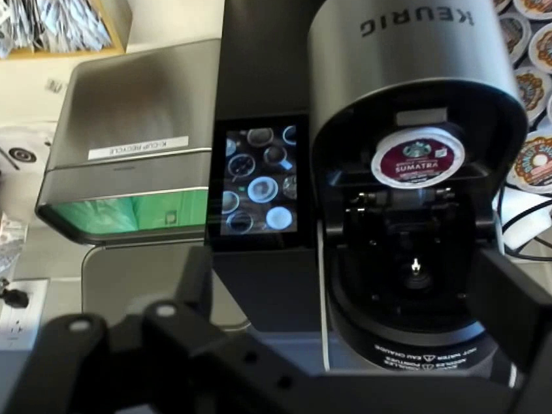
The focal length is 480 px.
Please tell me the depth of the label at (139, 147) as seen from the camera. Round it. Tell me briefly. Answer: Somewhere near 52 cm.
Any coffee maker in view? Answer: yes
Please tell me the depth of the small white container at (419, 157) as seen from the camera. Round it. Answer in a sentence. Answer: The small white container at (419, 157) sits about 28 cm away.
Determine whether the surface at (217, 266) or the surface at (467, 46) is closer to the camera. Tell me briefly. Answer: the surface at (467, 46)
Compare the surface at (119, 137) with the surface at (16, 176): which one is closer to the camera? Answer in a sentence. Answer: The closer one is the surface at (119, 137).
